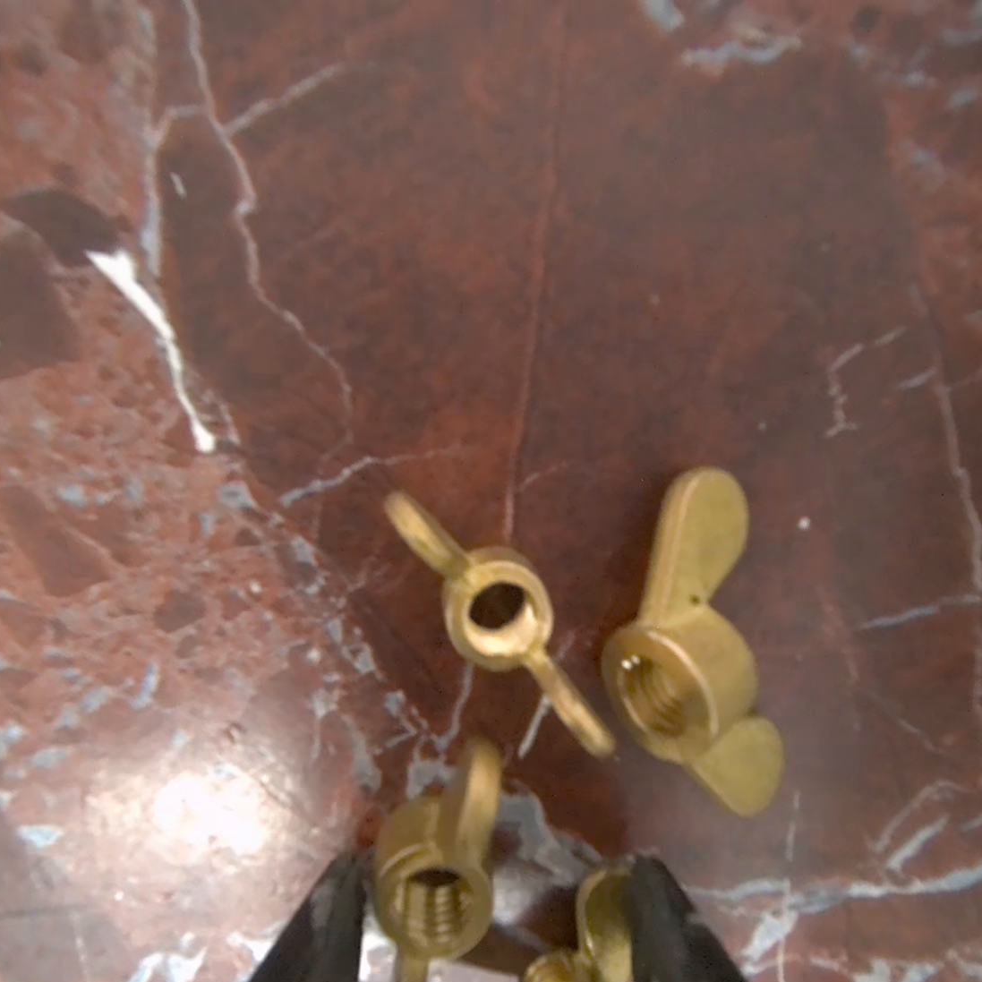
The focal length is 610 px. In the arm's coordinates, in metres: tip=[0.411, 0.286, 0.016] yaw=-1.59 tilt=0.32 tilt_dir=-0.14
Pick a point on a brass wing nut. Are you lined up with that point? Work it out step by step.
Brass wing nut: pixel (679, 661)
Spot straight below the gripper: (481, 890)
Error right in the image ≈ 0.025 m
Error up in the image ≈ 0.037 m
Image right, in the arm's axes = (cos(yaw), sin(yaw)) = (cos(-1.59), sin(-1.59)) = (-0.019, -1.000)
Image up, in the arm's axes = (-sin(yaw), cos(yaw)) = (1.000, -0.019)
Move = error right × image right + error up × image up = 0.025 × (-0.019, -1.000) + 0.037 × (1.000, -0.019) = (0.037, -0.026) m
Goal = tip + move = (0.411, 0.286) + (0.037, -0.026) = (0.448, 0.260) m
Distance to move = √(0.037² + (-0.026)²) = 0.045 m
Lined up (within 0.02 m)? 0.045 ≥ 0.02, so no
